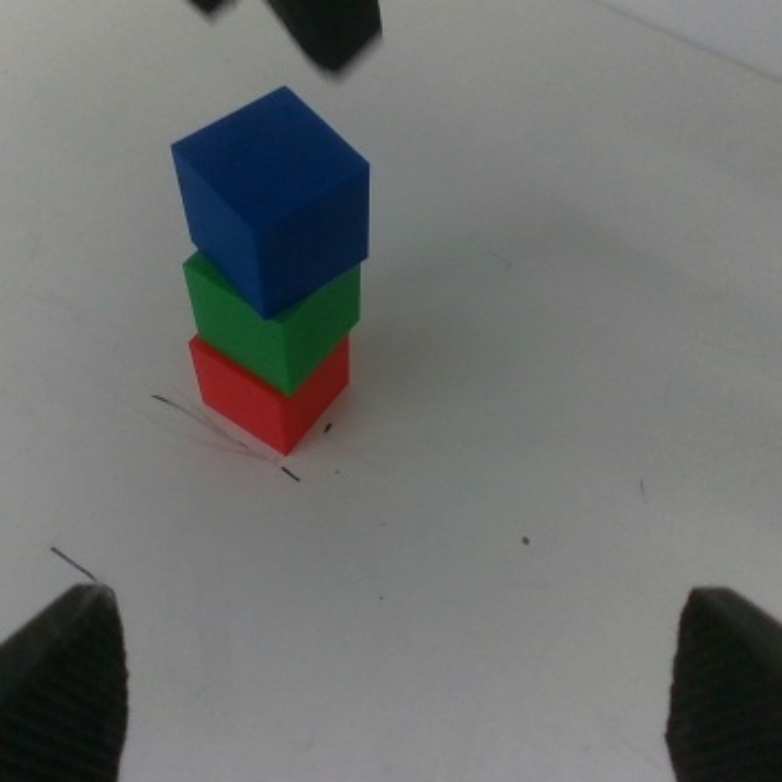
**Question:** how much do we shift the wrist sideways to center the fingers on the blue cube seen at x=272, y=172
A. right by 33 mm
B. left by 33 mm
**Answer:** B.

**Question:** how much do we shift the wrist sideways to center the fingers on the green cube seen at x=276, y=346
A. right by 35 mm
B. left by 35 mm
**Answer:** B.

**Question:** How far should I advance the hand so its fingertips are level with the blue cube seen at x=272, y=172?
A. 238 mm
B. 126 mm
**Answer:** A.

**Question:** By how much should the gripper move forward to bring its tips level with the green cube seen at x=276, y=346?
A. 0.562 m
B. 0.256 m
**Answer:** B.

